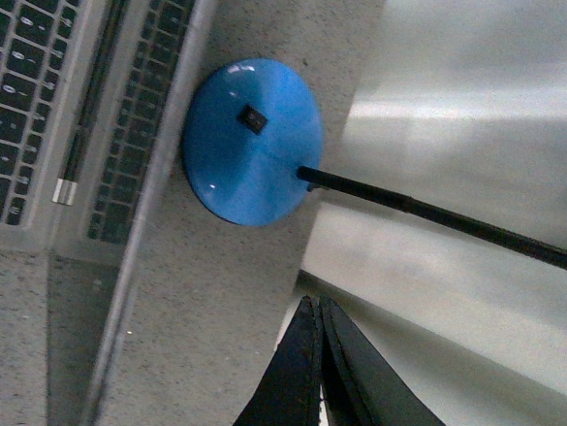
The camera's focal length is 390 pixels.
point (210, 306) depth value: 34.1 centimeters
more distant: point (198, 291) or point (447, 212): point (198, 291)
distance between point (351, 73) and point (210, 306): 26.7 centimeters
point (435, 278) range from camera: 29.5 centimeters
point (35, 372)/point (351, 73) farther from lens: point (351, 73)
